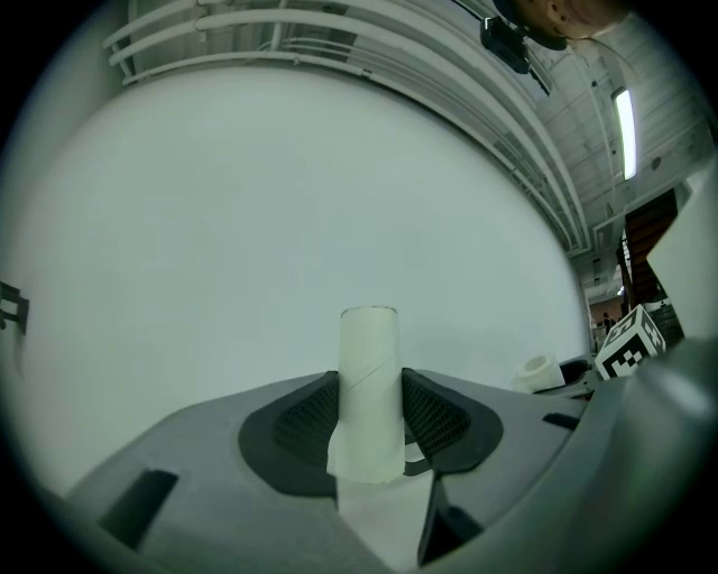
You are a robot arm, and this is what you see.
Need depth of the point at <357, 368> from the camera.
10.3 cm
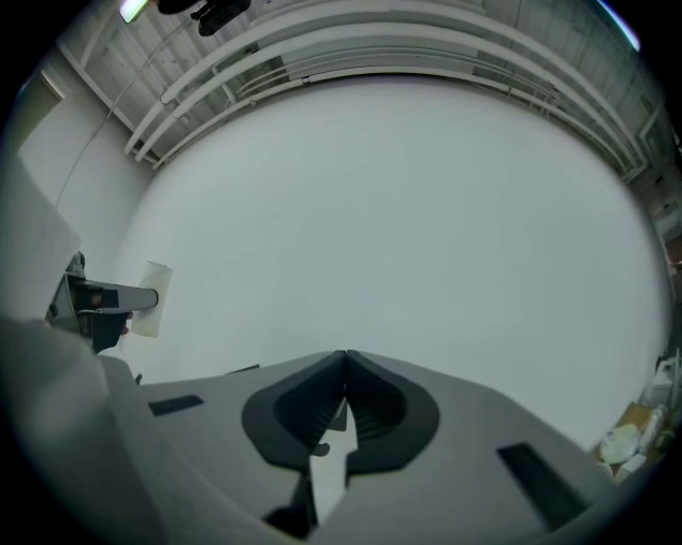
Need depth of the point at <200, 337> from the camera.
31.6 cm
